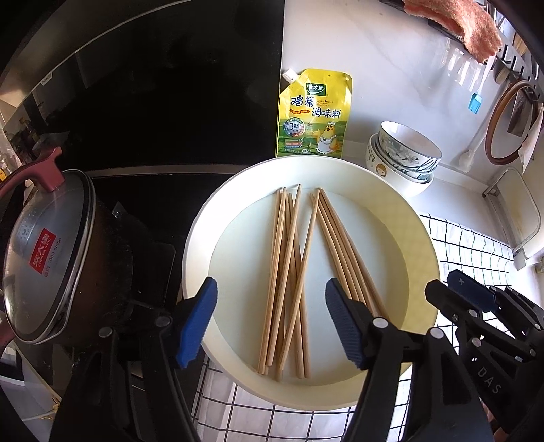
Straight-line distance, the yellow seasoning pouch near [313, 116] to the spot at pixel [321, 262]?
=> 24.4 cm.
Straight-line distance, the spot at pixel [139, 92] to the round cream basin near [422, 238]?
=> 45.2 cm.
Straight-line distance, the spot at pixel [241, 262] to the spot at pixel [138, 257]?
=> 13.3 cm.
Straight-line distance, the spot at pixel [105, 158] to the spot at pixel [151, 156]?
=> 13.4 cm.
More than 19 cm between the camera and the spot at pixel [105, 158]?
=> Yes.
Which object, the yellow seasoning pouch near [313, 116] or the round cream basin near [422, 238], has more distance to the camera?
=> The yellow seasoning pouch.
